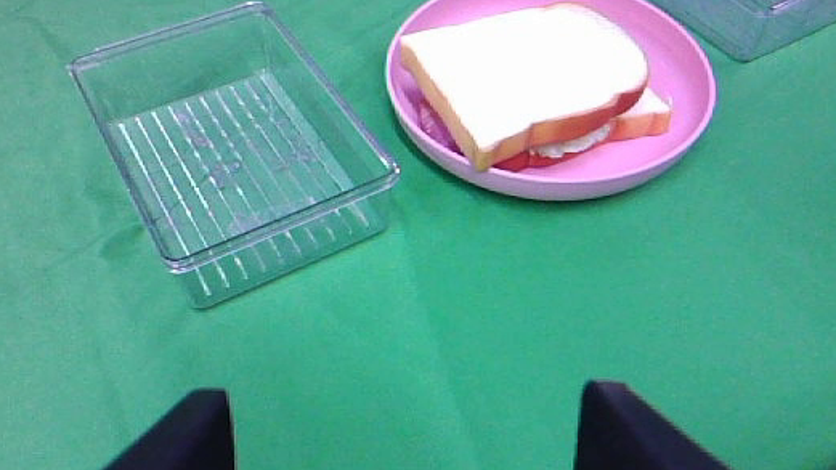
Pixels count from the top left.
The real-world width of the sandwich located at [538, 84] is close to 5.4 inches.
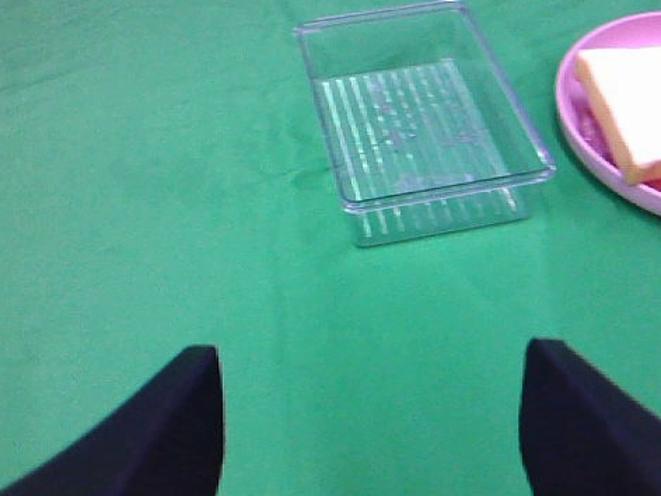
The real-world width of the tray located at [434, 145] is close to 5.4 inches.
